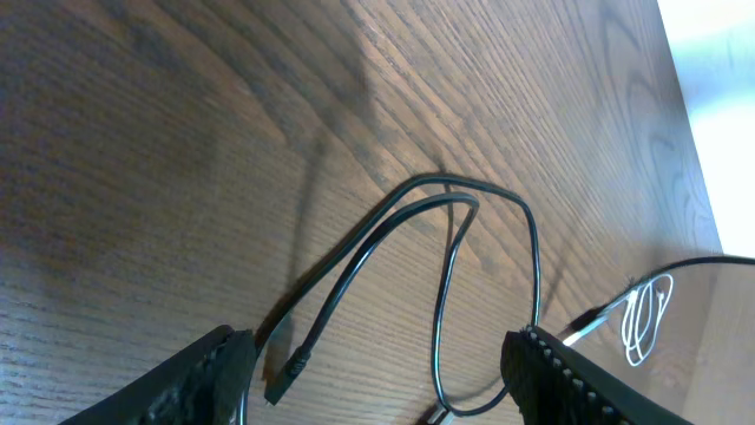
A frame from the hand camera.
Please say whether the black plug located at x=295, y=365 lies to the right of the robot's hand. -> nope
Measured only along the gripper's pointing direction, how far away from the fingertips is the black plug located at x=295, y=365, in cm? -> 5.4 cm
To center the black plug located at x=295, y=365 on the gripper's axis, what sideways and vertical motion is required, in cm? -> 3.7 cm to the left / 6.6 cm down
